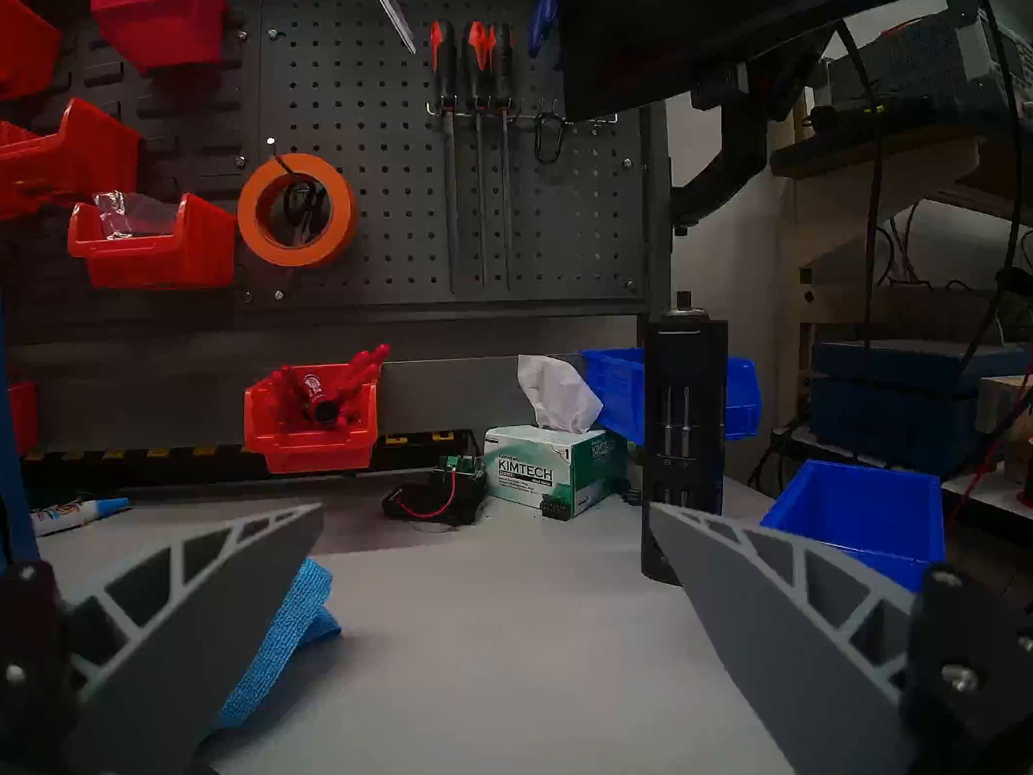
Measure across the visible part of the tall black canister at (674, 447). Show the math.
True size: about 5.7 cm
Endpoints: (643, 447), (724, 448)
Apparent size = sqrt((724 - 643)^2 + (448 - 447)^2) = 81 px
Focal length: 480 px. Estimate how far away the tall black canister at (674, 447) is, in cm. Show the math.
Distance = focal length * true size / apparent size = 480 * 5.7 / 81 = 33.8 cm
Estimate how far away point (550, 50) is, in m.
0.527
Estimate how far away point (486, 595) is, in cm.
35.0
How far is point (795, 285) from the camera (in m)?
0.719
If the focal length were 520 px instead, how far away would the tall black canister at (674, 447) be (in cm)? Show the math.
Distance = focal length * true size / apparent size = 520 * 5.7 / 81 = 36.6 cm
